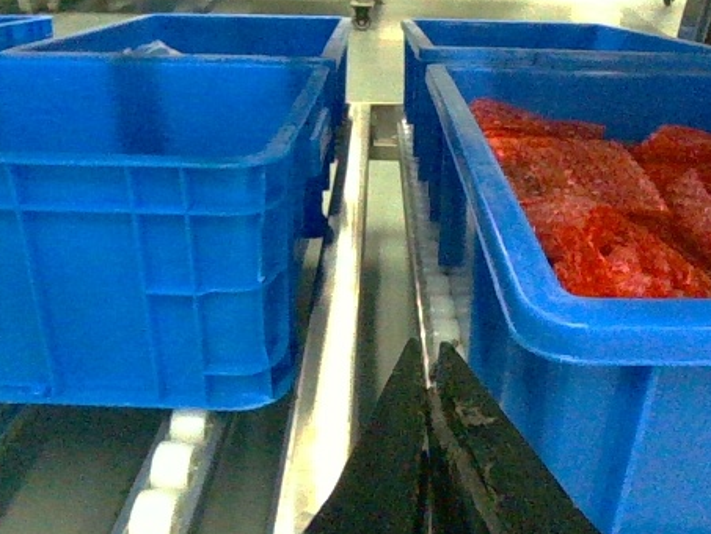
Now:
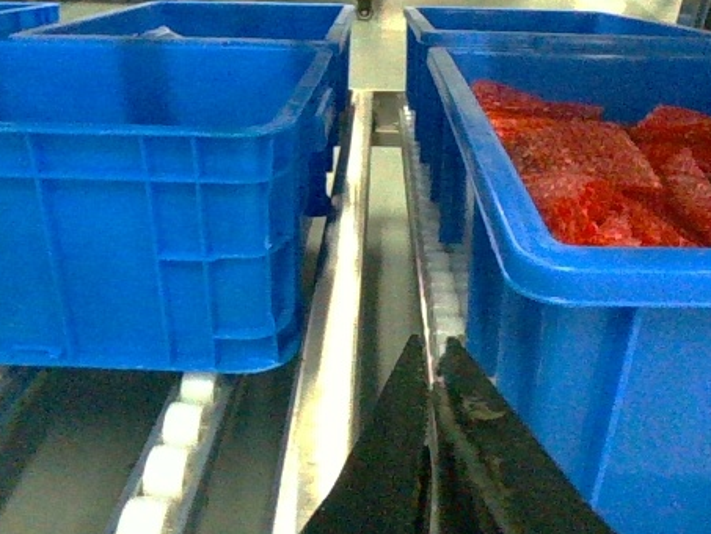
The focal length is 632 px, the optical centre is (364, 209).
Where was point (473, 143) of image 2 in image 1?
[474, 172]
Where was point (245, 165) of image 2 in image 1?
[236, 196]
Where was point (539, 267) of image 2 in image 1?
[546, 322]
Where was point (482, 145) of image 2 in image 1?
[484, 176]
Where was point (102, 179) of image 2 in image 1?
[87, 212]
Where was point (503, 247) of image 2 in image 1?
[507, 293]
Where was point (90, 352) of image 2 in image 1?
[75, 389]
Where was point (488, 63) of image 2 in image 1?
[488, 80]
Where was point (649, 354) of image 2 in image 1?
[665, 410]
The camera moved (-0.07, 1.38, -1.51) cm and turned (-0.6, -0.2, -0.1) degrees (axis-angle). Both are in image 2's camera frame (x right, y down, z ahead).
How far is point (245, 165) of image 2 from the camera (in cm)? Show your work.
Match in image 1: (236, 196)
Lens distortion: small
Corrected for the turn = (236, 196) rotated by (0.6, 0.2, 0.1) degrees = (238, 189)
Parallax in y = 189 - 165 = 24 px
Pixels from centre = 189 - 209 = -20 px
Depth = (focal length · move down - pixels from centre · move ahead) / parallax = (632 · 1.38 - (-20) · (-1.51)) / 24 = (872.16 - 30.2) / 24 = 841.96 / 24 = 35.1 cm
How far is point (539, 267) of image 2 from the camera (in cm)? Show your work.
Match in image 1: (546, 322)
Lens distortion: small
Corrected for the turn = (546, 322) rotated by (0.6, 0.2, 0.1) degrees = (548, 316)
Parallax in y = 316 - 267 = 49 px
Pixels from centre = 316 - 209 = 107 px
Depth = (focal length · move down - pixels from centre · move ahead) / parallax = (632 · 1.38 - 107 · (-1.51)) / 49 = (872.16 - (-161.57)) / 49 = 1033.73 / 49 = 21.1 cm
